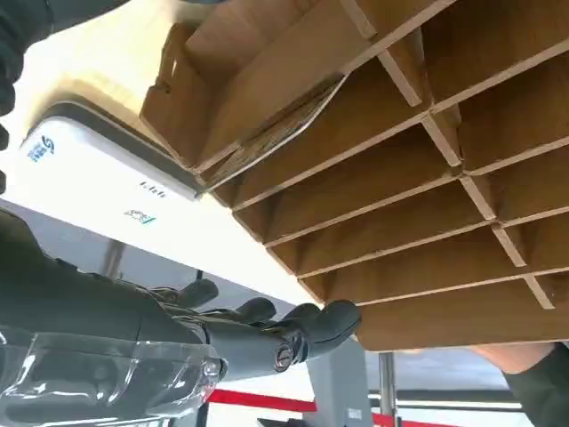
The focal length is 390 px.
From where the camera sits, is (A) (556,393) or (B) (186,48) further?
(A) (556,393)

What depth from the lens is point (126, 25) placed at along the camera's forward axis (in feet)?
0.676

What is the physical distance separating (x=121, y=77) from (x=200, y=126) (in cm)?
9.1

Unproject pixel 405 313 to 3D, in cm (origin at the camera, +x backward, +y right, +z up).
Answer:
(-21.5, 6.7, -5.5)

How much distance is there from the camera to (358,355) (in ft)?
4.842

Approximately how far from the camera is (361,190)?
170 mm

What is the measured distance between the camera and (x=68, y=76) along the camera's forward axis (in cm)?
23.9

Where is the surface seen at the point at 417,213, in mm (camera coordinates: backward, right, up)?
(-173, 59, 0)

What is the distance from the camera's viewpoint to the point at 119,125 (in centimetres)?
26.8

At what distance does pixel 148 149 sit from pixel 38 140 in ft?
0.239

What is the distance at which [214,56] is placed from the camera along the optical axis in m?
0.194

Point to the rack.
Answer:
[508, 132]

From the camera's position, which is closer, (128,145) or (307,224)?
(307,224)

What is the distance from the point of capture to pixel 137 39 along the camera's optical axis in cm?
21.5

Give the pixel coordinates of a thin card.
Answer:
(277, 132)

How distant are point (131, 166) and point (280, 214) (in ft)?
0.438

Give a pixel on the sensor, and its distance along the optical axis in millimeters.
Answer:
(100, 178), 284 millimeters

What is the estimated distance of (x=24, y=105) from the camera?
10.26 inches

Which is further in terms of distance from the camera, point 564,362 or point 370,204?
point 564,362

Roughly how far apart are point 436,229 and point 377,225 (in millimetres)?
30
